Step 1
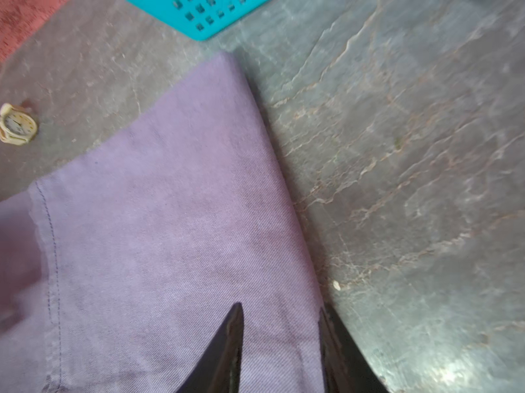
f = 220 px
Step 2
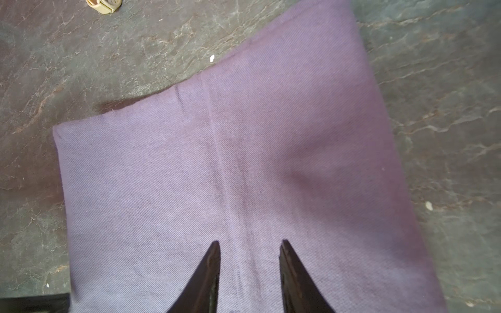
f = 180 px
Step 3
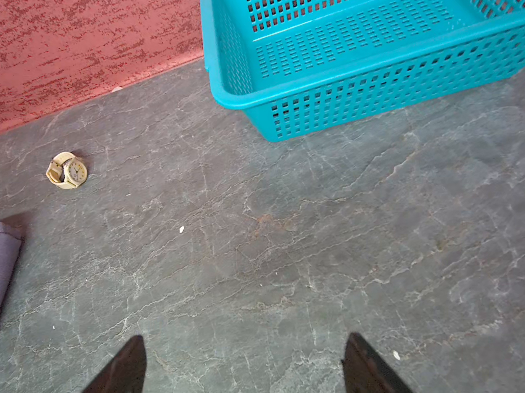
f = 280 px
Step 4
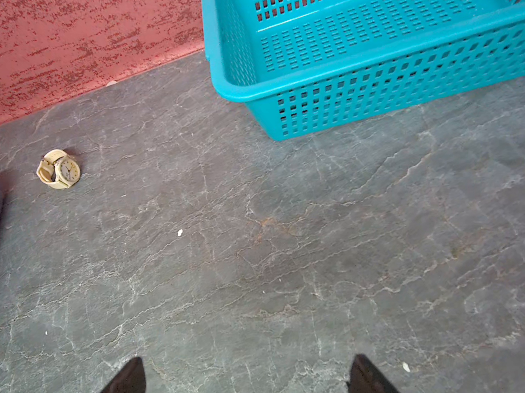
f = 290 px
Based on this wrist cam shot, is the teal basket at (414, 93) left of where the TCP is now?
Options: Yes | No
No
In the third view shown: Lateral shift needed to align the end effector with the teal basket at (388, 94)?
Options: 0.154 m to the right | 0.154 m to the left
0.154 m to the right
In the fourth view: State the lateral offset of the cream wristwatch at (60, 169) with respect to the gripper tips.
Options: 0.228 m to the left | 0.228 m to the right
0.228 m to the left
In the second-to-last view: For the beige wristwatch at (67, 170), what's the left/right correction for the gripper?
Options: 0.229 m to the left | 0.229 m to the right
0.229 m to the left
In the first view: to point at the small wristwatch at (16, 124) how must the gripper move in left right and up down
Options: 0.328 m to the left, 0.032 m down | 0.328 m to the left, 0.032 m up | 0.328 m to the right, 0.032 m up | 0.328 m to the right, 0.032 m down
0.328 m to the left, 0.032 m up
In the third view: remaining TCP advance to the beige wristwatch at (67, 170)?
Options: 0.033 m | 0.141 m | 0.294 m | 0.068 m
0.294 m
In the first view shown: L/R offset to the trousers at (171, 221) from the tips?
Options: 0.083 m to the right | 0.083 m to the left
0.083 m to the left
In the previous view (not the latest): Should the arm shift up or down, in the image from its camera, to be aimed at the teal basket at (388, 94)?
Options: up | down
up
